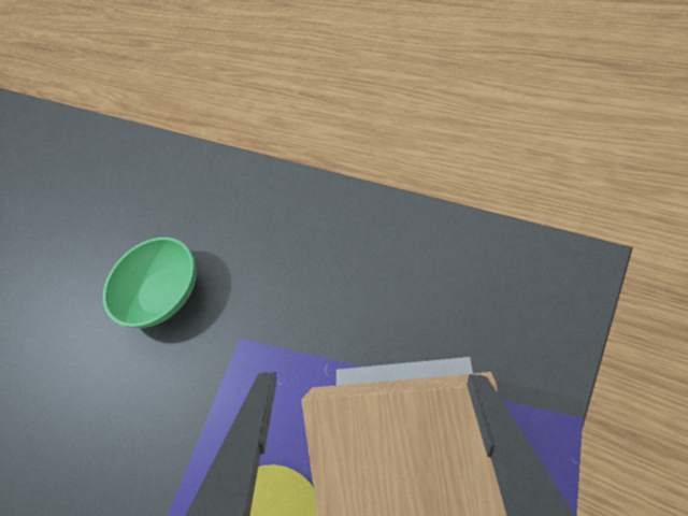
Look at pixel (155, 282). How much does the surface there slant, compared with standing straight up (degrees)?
90°
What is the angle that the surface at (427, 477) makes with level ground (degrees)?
30°
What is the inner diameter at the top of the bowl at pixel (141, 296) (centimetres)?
10 cm
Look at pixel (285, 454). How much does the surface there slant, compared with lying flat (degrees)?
0°
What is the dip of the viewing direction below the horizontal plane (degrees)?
57°
